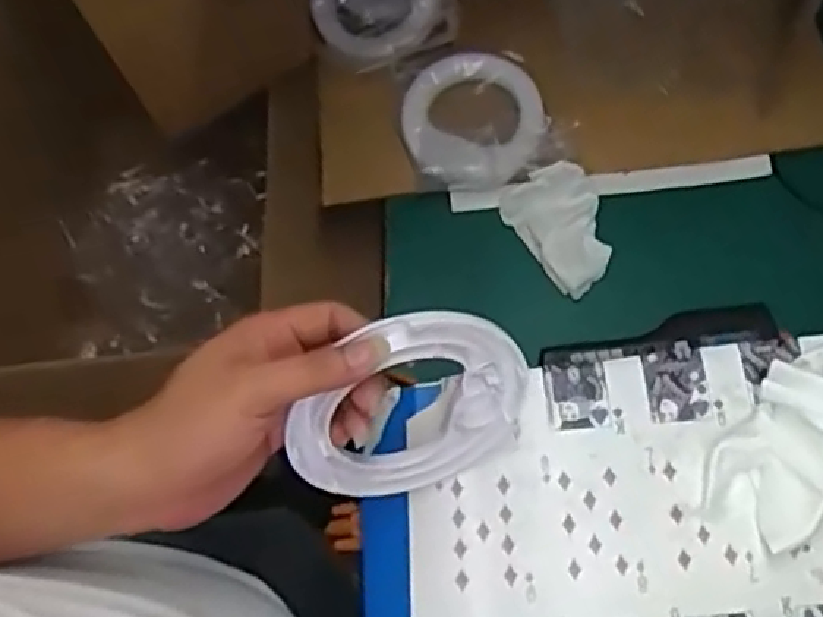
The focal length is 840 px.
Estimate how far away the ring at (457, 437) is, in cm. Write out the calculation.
Opposite edges: (289, 410), (520, 410)
Physical span ≈ 13.1 cm
Span in pixels = 520 - 289 = 231 px
Distance = focal length * physical span / span in pixels = 840 * 13.1 / 231 = 47.6 cm
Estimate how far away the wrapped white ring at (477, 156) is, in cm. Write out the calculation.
Opposite edges: (400, 120), (547, 120)
Physical span ≈ 13.8 cm
Span in pixels = 547 - 400 = 147 px
Distance = focal length * physical span / span in pixels = 840 * 13.8 / 147 = 78.9 cm
